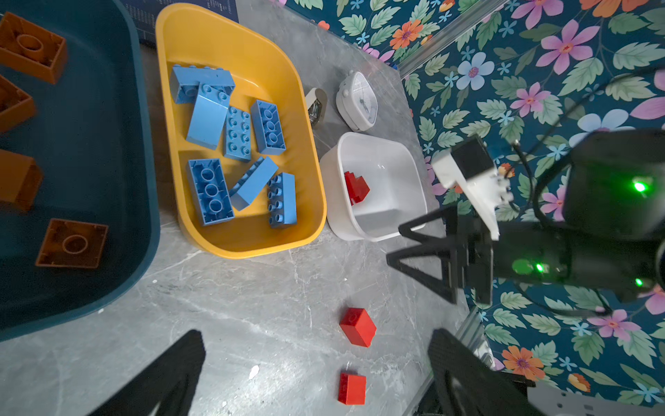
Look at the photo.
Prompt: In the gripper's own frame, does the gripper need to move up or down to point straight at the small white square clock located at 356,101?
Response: up

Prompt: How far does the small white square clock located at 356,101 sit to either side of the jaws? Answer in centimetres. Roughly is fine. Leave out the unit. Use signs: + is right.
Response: 6

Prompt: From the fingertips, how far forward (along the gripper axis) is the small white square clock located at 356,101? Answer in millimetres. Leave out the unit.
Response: 422

